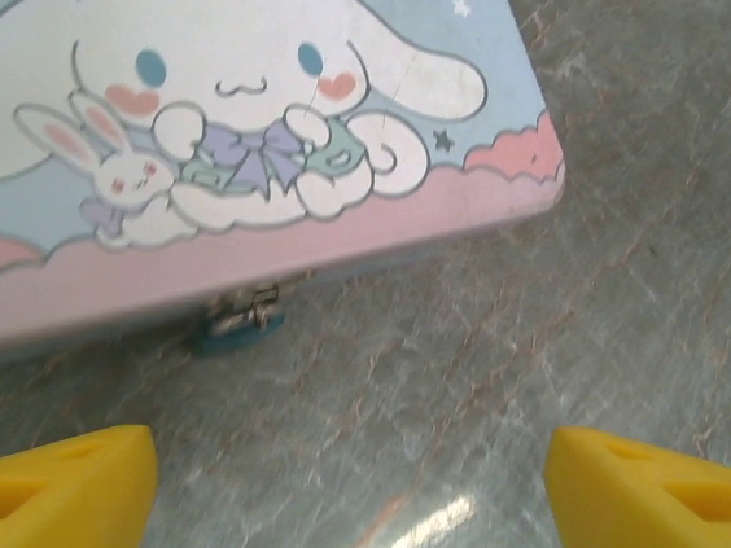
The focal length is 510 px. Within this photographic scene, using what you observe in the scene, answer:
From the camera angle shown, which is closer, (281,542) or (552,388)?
(281,542)

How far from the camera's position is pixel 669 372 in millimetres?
245

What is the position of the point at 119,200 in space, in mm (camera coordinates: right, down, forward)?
(-45, -14, 91)

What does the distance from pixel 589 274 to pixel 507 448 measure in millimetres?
91

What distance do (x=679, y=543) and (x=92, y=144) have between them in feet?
0.351

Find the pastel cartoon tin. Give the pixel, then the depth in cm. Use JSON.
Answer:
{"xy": [246, 119], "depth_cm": 10.4}

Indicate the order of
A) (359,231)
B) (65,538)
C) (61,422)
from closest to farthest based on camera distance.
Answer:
(65,538) → (359,231) → (61,422)

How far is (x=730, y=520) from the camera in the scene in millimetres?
72

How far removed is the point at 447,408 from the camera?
19.4 centimetres

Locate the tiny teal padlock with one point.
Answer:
[236, 327]

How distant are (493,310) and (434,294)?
2.8cm

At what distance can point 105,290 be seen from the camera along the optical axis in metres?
0.087

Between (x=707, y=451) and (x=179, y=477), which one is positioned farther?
(x=707, y=451)

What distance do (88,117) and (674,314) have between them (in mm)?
266

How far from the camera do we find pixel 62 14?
0.305ft

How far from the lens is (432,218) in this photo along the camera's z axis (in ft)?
0.387

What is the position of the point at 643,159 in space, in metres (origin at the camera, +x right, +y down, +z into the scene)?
(0.146, -0.060, 0.271)

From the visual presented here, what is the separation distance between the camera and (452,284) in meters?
0.207

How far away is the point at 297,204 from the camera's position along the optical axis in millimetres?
105
